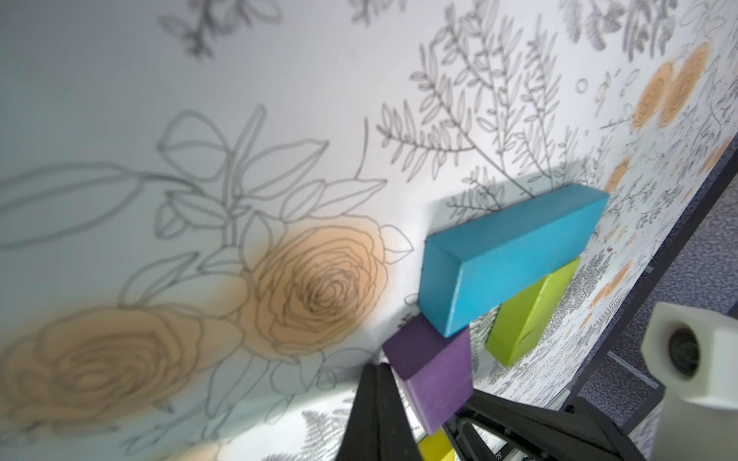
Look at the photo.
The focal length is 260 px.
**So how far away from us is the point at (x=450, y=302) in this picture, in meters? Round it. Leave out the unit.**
0.08

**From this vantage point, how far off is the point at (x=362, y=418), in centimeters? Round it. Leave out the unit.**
7

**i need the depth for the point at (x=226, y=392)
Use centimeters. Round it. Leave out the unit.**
6

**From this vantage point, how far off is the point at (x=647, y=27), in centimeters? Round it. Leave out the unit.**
9

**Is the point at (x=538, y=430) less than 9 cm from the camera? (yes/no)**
no

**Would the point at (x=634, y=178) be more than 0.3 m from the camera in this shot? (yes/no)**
no

